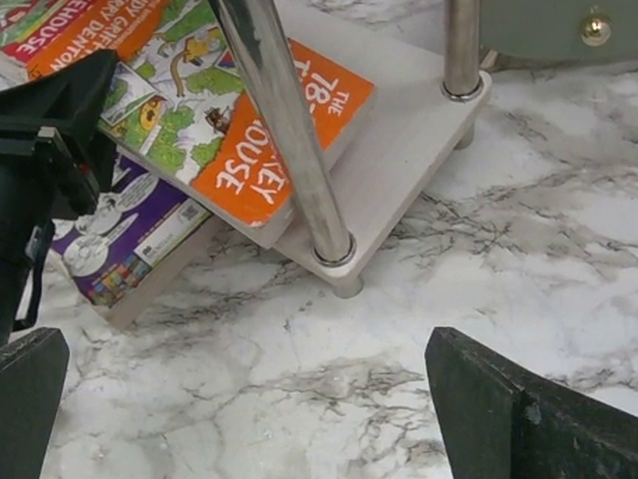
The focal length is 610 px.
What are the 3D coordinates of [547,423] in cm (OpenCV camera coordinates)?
(3.3, 2.7, 8.9)

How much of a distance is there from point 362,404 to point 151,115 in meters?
0.25

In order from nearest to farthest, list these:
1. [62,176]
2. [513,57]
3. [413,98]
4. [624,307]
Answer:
1. [62,176]
2. [624,307]
3. [413,98]
4. [513,57]

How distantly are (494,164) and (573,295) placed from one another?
0.12 m

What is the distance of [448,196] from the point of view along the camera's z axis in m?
0.50

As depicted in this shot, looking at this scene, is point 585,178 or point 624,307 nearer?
point 624,307

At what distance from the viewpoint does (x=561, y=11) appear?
471mm

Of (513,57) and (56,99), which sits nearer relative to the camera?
(56,99)

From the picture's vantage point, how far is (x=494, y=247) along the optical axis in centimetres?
47.2

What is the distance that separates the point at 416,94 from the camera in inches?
18.55

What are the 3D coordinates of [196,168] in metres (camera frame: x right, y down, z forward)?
(-0.074, -0.043, 0.362)

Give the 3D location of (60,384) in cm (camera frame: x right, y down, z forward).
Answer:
(-6.2, 3.5, 13.9)

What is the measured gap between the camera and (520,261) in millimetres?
462

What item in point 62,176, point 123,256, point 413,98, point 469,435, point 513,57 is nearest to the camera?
point 469,435

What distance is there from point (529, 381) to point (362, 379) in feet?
1.13

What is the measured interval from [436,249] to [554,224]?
8.9cm

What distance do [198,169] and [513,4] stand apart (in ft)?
0.91

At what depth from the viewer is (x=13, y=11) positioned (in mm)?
495

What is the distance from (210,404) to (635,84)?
1.398ft

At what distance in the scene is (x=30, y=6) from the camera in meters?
0.50

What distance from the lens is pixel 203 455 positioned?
43.7cm

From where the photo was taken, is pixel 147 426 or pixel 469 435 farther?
pixel 147 426

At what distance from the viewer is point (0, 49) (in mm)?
458
